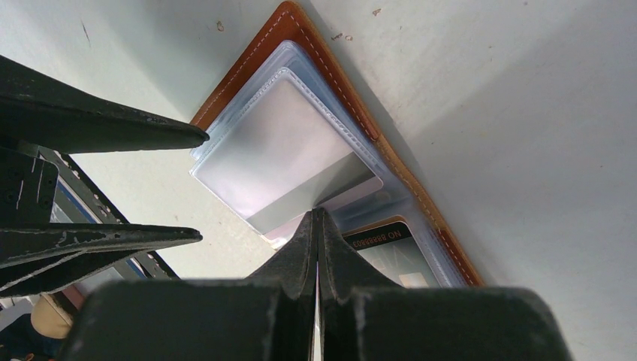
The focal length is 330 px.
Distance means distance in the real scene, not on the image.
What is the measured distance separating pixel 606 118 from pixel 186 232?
0.141 metres

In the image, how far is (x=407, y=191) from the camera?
0.122 m

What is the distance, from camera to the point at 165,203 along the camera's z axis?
0.248 m

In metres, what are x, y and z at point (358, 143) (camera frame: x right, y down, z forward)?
(0.014, -0.013, 0.117)

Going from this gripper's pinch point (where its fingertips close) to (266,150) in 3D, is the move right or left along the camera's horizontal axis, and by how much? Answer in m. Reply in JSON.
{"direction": "left", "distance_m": 0.022}

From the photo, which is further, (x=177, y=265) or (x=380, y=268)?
(x=177, y=265)

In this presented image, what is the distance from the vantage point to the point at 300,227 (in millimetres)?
120

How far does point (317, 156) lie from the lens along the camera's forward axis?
127 mm

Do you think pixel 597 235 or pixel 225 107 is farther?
pixel 225 107

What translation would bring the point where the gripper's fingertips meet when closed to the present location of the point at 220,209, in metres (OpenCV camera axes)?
(-0.064, 0.002, 0.060)

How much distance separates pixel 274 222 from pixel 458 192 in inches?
3.56

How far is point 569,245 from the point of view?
0.104m

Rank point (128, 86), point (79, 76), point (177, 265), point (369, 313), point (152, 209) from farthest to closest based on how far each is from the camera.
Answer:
point (177, 265) → point (152, 209) → point (79, 76) → point (128, 86) → point (369, 313)

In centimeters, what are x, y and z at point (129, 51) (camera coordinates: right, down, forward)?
(-10.7, -7.2, 17.9)

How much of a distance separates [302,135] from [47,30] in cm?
21.7

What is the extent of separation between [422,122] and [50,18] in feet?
0.805

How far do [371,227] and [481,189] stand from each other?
0.043 metres

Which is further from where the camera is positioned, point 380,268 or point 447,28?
point 380,268

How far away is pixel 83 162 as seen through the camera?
0.978 ft

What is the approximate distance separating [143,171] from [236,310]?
0.246m

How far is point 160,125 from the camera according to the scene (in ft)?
0.425

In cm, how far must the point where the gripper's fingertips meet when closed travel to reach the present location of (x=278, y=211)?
2.2

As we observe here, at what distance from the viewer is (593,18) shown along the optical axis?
0.250 ft

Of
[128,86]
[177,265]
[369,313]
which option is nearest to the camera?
[369,313]

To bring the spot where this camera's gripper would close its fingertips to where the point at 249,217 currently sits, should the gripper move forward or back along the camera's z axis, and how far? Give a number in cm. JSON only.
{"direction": "forward", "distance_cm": 2.4}

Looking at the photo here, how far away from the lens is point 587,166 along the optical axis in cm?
9.1

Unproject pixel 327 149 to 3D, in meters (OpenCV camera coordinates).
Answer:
(0.002, -0.012, 0.123)
